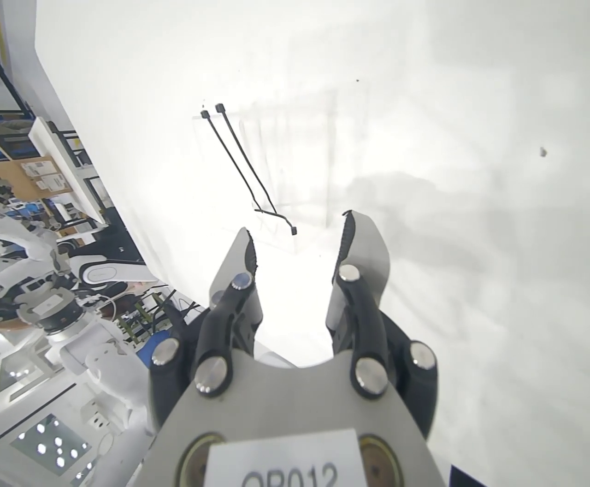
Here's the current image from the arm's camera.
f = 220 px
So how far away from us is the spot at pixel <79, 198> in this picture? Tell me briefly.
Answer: Around 1.343 metres.
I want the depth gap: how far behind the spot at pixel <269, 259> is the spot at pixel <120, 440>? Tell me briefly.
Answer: Close to 0.310 metres.
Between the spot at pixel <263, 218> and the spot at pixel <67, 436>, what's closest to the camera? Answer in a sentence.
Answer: Pretty sure it's the spot at pixel <263, 218>.
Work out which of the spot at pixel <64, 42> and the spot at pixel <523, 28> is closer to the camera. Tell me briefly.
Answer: Looks like the spot at pixel <523, 28>.
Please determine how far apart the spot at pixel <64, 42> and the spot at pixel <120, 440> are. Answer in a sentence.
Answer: I get 0.910 metres.
